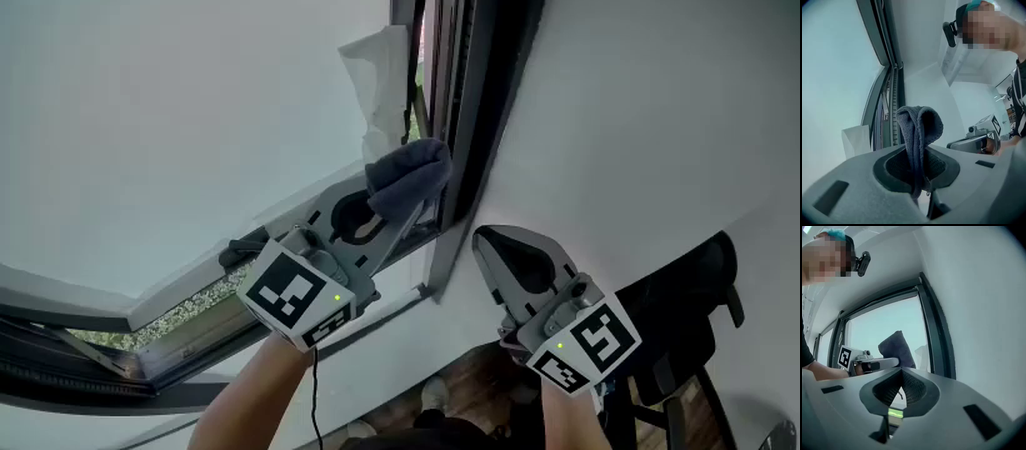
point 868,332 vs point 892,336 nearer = point 892,336
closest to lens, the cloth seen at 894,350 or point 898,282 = the cloth seen at 894,350
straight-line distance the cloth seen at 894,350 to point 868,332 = 0.45 meters
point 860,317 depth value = 0.51 meters
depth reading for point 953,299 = 0.14 meters
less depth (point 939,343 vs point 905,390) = point 905,390
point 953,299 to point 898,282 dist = 0.41 meters
